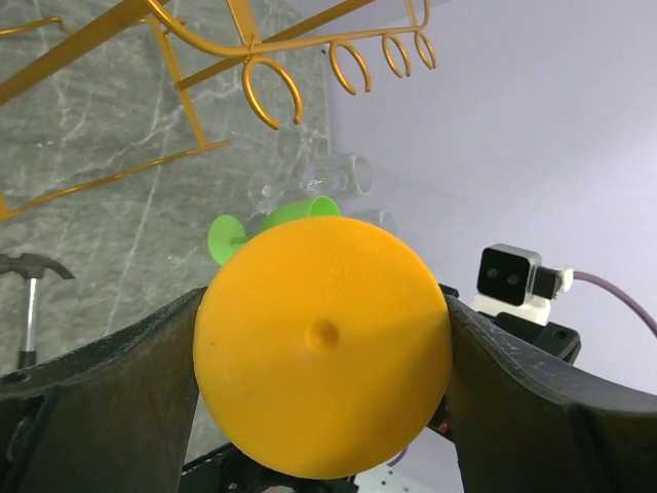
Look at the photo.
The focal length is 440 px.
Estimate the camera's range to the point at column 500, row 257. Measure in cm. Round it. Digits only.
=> 35
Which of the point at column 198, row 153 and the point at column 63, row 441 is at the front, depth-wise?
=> point at column 63, row 441
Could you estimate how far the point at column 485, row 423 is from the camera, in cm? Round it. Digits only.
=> 9
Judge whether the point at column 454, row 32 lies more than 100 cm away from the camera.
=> No.
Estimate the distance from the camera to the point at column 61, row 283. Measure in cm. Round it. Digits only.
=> 44
